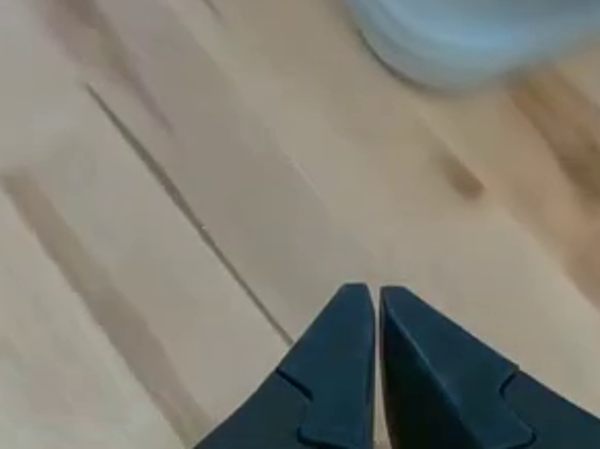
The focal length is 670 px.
Input: Where along the depth axis is point <349, 132>, counting from the camera?
Output: 23.7 centimetres
Input: Tell me the distance from the camera to point <409, 316>.
Output: 9.2 centimetres
Input: camera to point <518, 157> distance pls
Output: 23.4 centimetres
Input: If I'm looking through this camera, how far away is point <89, 192>?
Output: 23.1 centimetres
Input: How far is point <291, 291> from me, looking through this camera?
Output: 22.2 centimetres
Input: What's the length of the vector from point <291, 291> to point <518, 157>?
Output: 9.3 centimetres
Input: distance from camera to point <238, 223>?
Output: 22.8 centimetres
Input: What's the camera depth reading for point <46, 355>?
Output: 21.7 centimetres
